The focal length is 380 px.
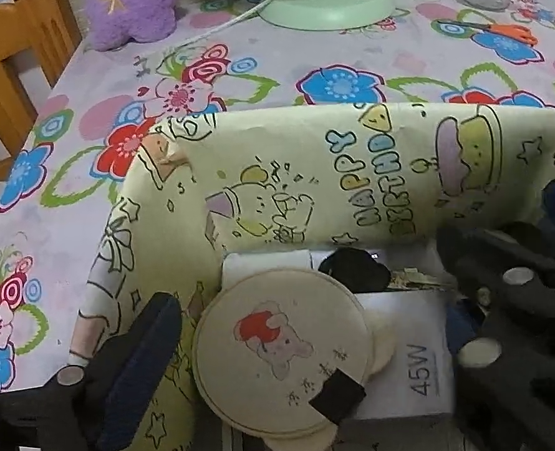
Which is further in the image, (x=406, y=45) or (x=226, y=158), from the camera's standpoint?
(x=406, y=45)

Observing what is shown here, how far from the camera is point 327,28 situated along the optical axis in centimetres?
37.9

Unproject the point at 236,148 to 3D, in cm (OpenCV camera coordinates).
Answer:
(-1.6, -3.0, 14.8)

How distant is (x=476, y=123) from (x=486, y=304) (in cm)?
8.6

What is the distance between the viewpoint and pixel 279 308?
0.15 meters

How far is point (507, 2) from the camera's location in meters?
0.38

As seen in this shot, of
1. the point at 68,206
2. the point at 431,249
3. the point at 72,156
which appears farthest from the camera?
the point at 72,156

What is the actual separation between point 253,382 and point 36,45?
1.836 ft

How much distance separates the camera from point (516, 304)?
6.3 centimetres

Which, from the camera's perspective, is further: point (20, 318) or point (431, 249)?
point (20, 318)

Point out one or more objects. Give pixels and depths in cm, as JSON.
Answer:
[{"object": "round cream bear-print case", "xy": [281, 350], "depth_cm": 14.4}]

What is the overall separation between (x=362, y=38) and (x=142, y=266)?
1.117ft

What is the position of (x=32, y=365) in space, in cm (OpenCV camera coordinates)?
(-15.1, 8.8, 18.9)

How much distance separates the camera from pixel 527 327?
6.1 cm

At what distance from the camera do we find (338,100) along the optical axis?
0.29m

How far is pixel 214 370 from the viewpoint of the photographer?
0.14 meters

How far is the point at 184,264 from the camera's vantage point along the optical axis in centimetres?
15.8

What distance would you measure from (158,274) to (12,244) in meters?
0.20
